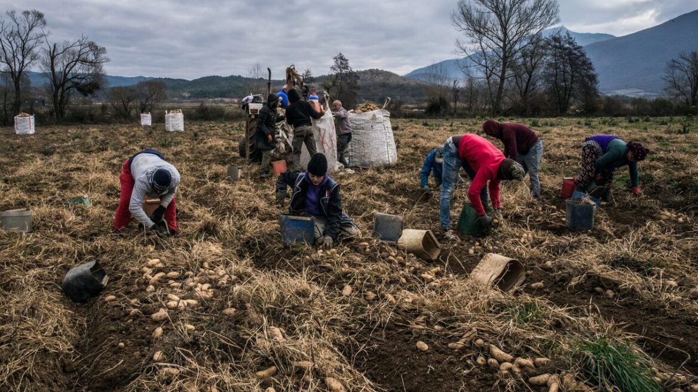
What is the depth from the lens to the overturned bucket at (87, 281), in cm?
331.8
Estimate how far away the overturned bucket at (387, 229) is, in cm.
428.5
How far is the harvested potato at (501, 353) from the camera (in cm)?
251.6
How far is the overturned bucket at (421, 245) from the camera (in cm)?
404.7
